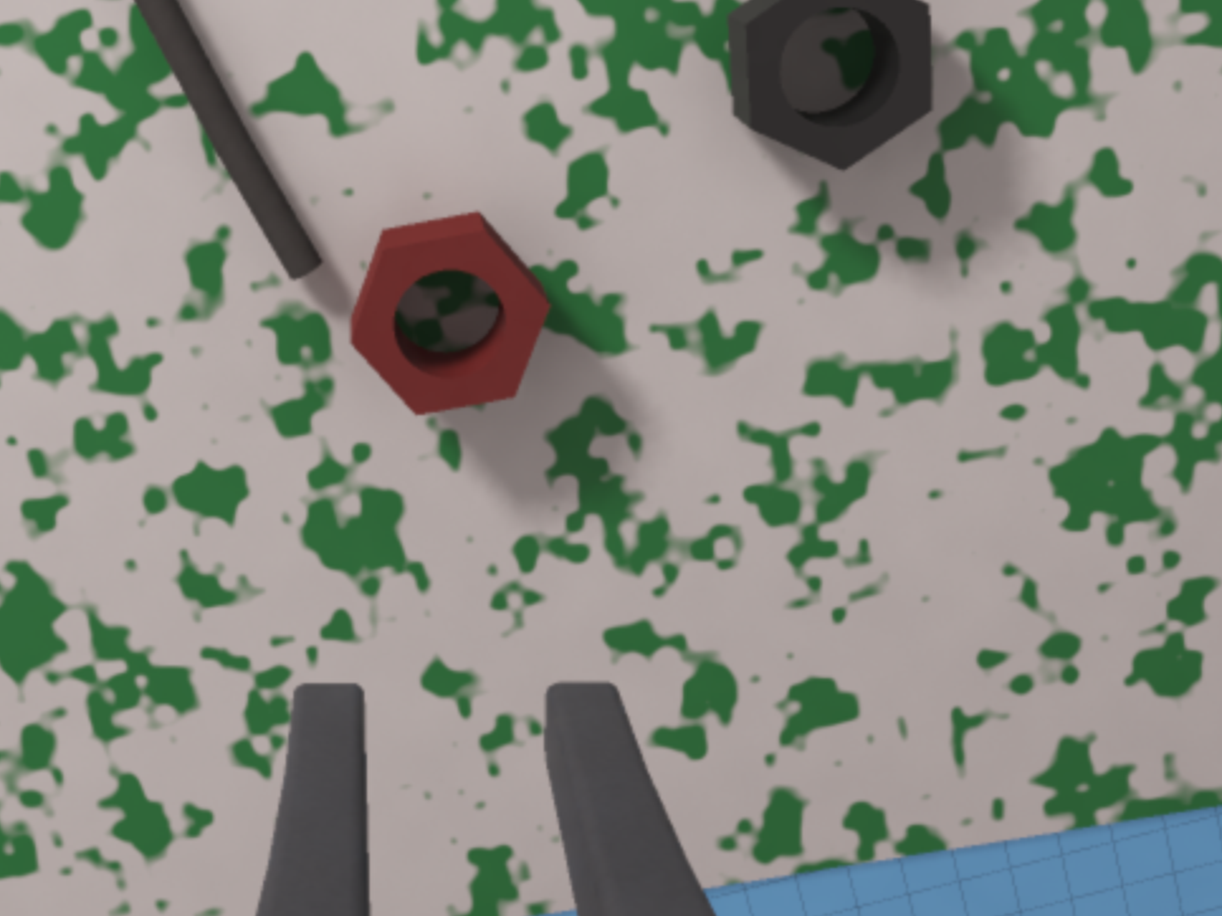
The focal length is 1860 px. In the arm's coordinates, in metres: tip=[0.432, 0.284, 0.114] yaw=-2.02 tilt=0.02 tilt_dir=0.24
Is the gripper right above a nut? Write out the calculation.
Nut: at (474, 363)
Going straight down, the gripper lands at: (415, 342)
Gap right in the picture: about 0.008 m
Gap up in the picture: about -0.001 m
Picture right, in the arm's axes = (cos(yaw), sin(yaw)) = (cos(-2.02), sin(-2.02)) = (-0.434, -0.901)
Picture up, in the arm's axes = (-sin(yaw), cos(yaw)) = (0.901, -0.434)
Move = gap right * picture right + gap up * picture up = 0.008 * (-0.434, -0.901) + (-0.001) * (0.901, -0.434) = (-0.004, -0.007) m
New position = tip + move = (0.432, 0.284) + (-0.004, -0.007) = (0.428, 0.277) m
Distance to move = sqrt((-0.004)^2 + (-0.007)^2) = 0.008 m
Lined up (within 0.02 m)? 0.008 < 0.02, so yes
